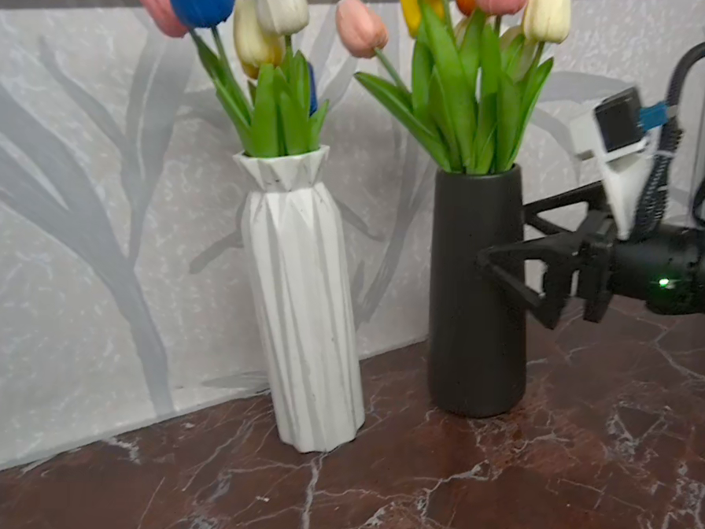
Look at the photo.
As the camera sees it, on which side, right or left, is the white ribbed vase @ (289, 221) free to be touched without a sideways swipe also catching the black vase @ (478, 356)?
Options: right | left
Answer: left
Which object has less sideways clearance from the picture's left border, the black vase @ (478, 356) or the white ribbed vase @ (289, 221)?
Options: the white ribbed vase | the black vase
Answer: the white ribbed vase
